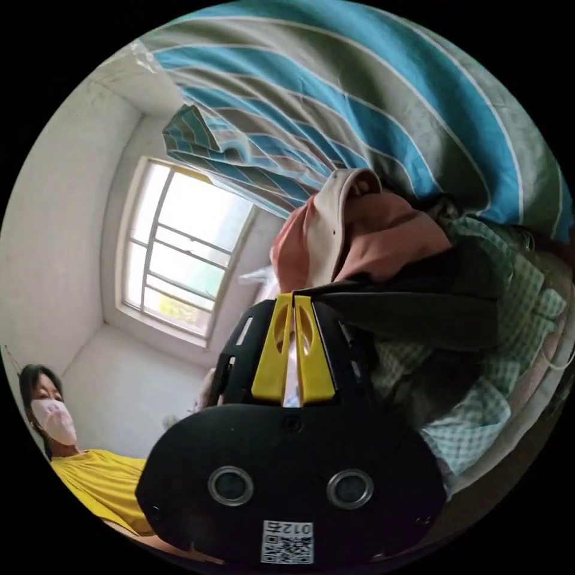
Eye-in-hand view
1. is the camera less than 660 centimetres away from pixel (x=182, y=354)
Yep
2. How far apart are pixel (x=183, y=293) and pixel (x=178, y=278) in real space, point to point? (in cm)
Approx. 34.1 centimetres
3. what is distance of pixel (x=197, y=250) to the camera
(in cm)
Approx. 264.7 centimetres
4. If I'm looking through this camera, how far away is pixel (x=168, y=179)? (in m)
Approx. 1.912 metres
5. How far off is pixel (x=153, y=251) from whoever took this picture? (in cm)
Approx. 244.9 centimetres
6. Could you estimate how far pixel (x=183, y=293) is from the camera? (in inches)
Approx. 117.6 inches
